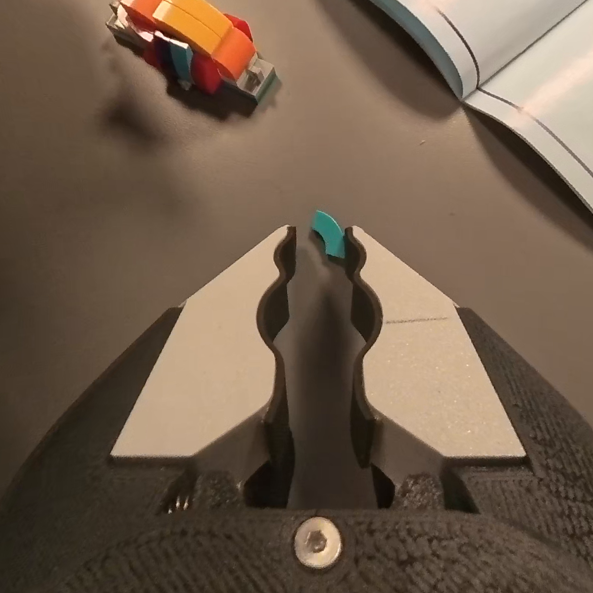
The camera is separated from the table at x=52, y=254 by 17 centimeters.
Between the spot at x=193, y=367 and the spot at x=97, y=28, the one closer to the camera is the spot at x=193, y=367.
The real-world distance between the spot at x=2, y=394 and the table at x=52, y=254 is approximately 6 centimeters.
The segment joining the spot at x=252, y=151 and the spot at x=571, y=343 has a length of 14 centimeters.
